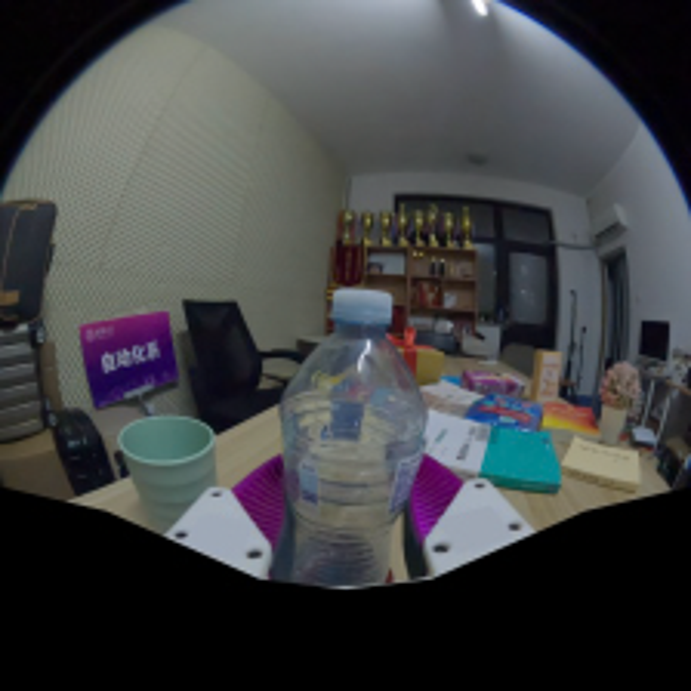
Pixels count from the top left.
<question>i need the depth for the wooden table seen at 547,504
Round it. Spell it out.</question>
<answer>twenty-one centimetres</answer>
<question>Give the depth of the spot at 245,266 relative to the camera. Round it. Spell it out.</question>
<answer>one hundred ninety-six centimetres</answer>
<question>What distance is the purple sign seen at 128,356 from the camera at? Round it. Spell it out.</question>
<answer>one hundred four centimetres</answer>
